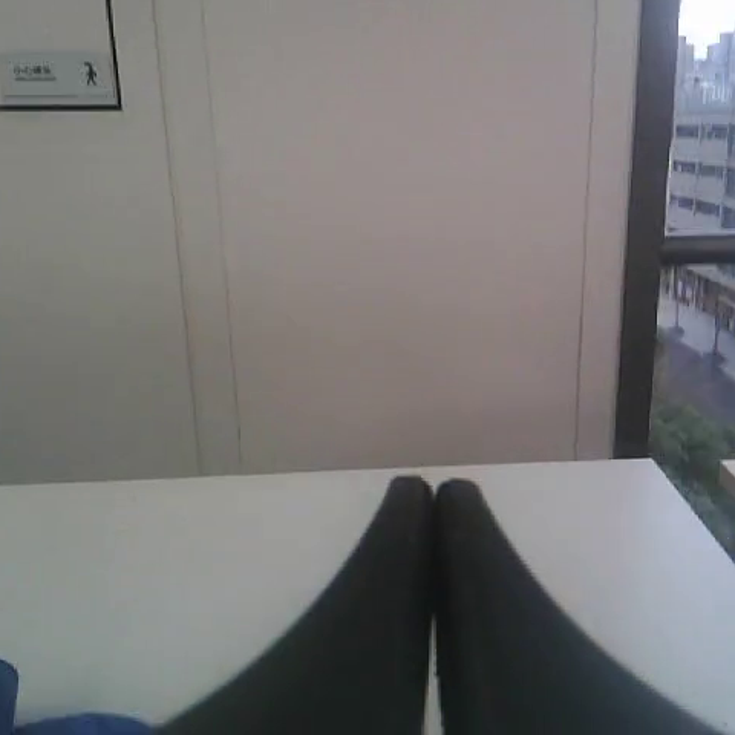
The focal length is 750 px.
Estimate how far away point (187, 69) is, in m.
0.795
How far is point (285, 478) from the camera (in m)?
0.735
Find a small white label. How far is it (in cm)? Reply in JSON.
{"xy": [37, 77], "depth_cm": 78.7}
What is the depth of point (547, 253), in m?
0.898
